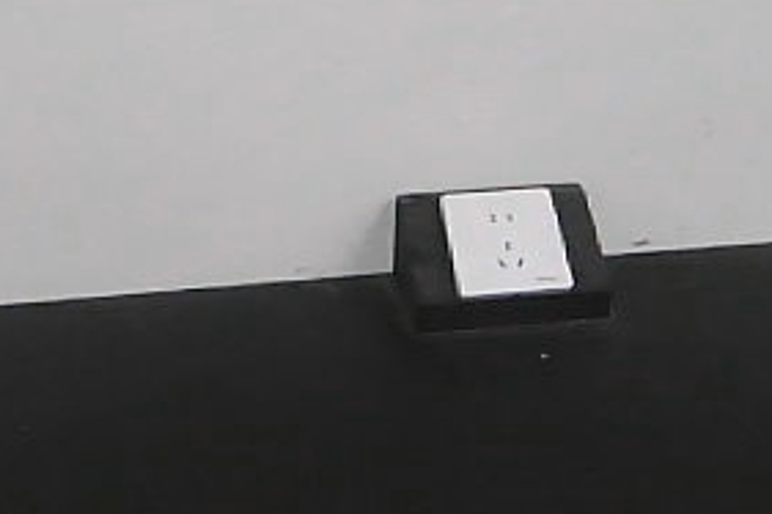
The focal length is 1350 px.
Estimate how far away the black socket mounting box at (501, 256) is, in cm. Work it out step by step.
Endpoints: (496, 187), (506, 324)
Real span ≈ 10.7 cm
Span in pixels = √((506 - 496)² + (324 - 187)²) = 137 px
Depth = focal length × real span / span in pixels = 1350 × 10.7 / 137 = 105.4 cm
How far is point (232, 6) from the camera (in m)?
0.948
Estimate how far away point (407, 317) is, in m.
0.991
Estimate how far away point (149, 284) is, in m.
1.025
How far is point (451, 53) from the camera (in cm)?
99.0
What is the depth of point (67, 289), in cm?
101.3
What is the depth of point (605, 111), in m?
1.023
